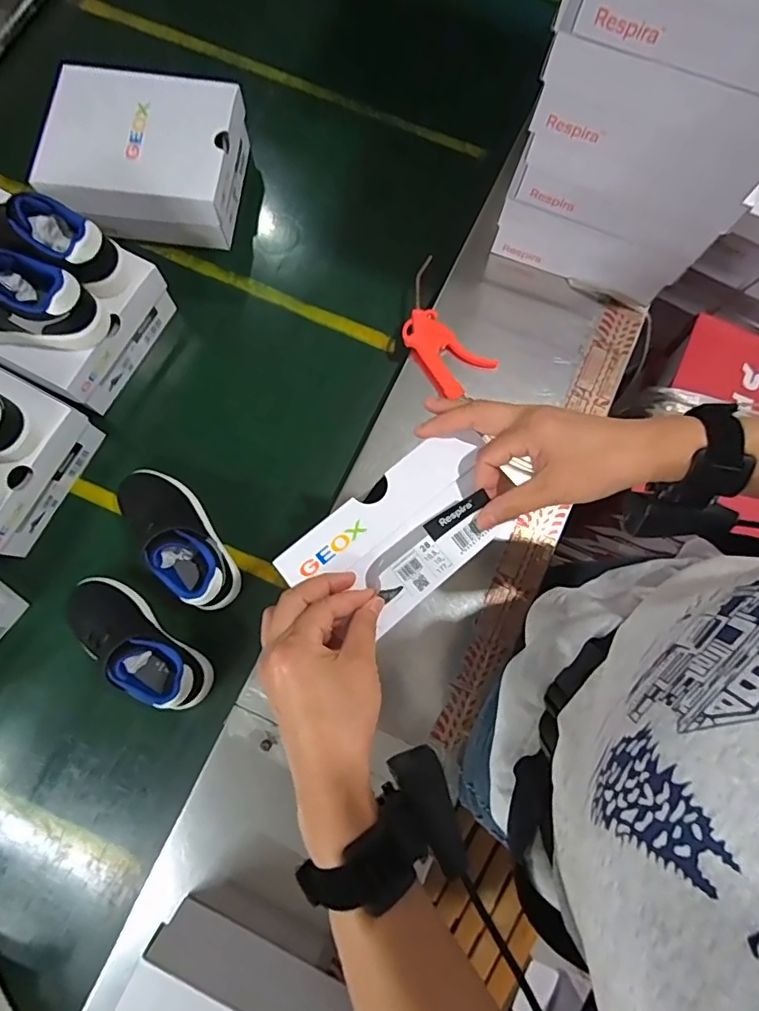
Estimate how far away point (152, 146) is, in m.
0.653
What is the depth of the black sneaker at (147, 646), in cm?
57.5
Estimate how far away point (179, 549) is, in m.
0.563
